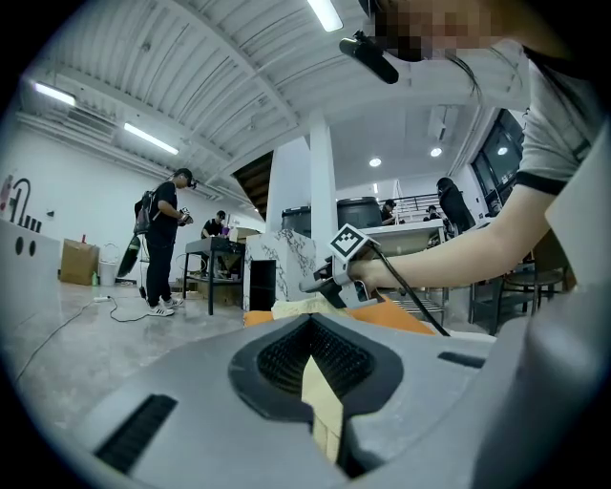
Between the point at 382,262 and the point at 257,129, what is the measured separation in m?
2.965

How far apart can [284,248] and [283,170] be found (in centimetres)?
184.7

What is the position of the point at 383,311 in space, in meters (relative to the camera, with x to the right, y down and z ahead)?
(0.244, 0.223, 0.407)

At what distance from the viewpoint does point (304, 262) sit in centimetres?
114.8

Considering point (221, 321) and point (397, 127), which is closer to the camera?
point (221, 321)

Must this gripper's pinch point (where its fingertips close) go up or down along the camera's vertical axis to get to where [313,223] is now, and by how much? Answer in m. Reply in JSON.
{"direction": "up", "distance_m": 0.249}

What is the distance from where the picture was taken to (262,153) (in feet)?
7.912

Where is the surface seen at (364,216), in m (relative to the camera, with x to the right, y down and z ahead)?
(0.642, -0.299, 1.556)

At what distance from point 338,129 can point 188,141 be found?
4.702m

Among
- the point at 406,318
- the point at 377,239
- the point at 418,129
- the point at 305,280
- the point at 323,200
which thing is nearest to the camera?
the point at 305,280

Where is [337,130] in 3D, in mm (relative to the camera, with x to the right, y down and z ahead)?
(1086, -4066, 4390)

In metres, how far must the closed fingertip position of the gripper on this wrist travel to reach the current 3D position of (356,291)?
0.165

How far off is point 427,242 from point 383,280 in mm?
861

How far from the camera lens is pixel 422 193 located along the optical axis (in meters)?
5.880

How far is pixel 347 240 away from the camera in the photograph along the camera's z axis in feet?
0.911

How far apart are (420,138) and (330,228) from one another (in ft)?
21.333

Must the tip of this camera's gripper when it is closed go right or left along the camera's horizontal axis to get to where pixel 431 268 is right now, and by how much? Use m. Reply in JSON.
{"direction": "right", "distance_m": 0.207}

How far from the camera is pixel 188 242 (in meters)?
3.066

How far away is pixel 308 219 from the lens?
1804mm

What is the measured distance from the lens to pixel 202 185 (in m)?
3.137

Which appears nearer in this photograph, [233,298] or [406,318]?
[406,318]

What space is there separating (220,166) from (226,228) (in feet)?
5.609

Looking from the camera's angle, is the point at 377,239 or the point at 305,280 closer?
the point at 305,280

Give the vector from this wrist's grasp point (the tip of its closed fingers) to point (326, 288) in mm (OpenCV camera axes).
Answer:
(35, 48, 195)

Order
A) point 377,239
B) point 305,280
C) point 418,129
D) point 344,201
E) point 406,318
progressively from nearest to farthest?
point 305,280 < point 406,318 < point 377,239 < point 344,201 < point 418,129

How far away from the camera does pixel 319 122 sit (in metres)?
1.662

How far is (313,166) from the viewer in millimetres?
1554
